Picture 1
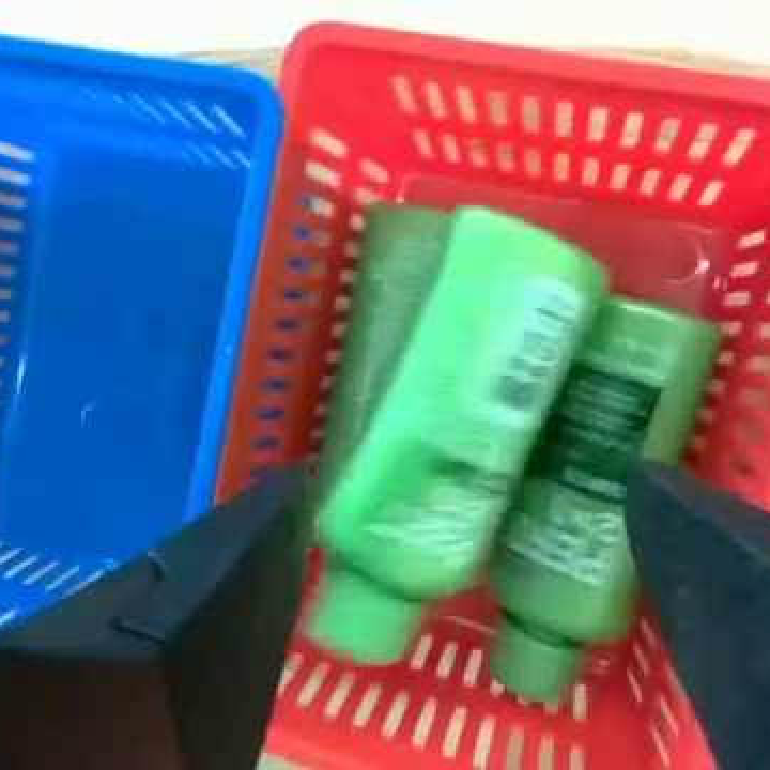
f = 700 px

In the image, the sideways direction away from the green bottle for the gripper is left.
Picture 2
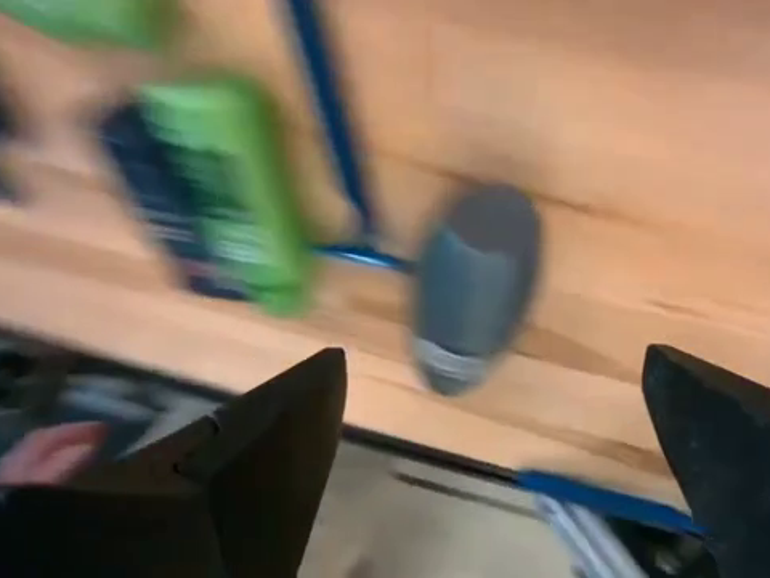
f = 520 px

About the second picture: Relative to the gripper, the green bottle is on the left.
